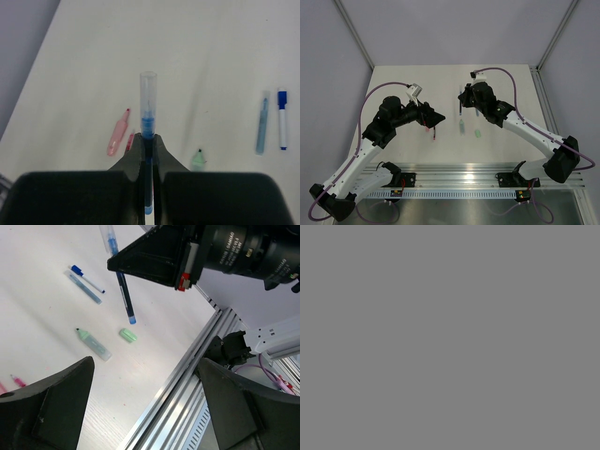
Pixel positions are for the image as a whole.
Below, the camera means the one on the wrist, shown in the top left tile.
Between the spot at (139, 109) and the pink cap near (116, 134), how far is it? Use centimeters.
8.0 centimeters
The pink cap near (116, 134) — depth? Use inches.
16.9 inches
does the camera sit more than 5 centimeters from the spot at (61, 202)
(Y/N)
N
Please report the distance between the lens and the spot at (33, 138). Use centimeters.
54.0 centimeters
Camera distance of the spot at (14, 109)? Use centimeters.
60.6 centimeters
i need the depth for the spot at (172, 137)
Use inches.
15.3 inches
